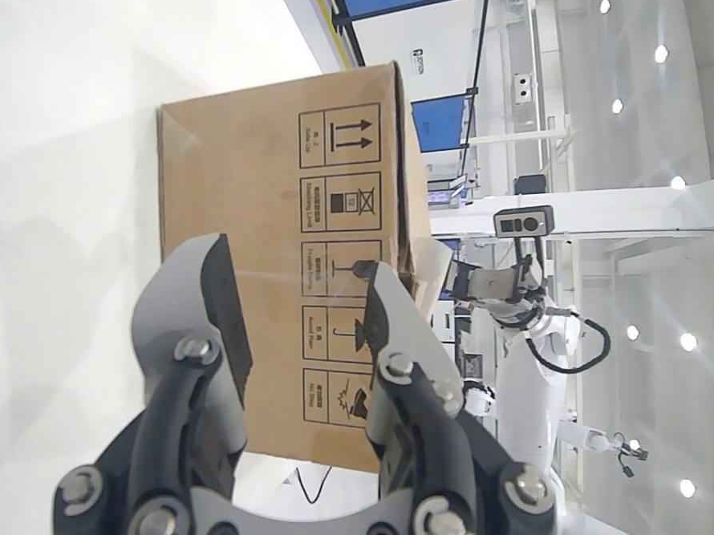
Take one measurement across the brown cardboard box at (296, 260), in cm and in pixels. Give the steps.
Actual span ≈ 22.6 cm
Edge pixels: (286, 82), (309, 460)
Span in pixels = √((309 - 286)² + (460 - 82)²) = 379 px
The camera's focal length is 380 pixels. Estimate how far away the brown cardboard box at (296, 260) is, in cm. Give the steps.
Distance from the camera = focal length × actual span / span in pixels = 380 × 22.6 / 379 = 22.7 cm
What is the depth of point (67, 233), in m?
0.20
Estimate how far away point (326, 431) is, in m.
0.22
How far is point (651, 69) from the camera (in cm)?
530.9
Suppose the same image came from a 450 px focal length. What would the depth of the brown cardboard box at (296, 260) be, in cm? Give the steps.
Distance from the camera = focal length × actual span / span in pixels = 450 × 22.6 / 379 = 26.8 cm
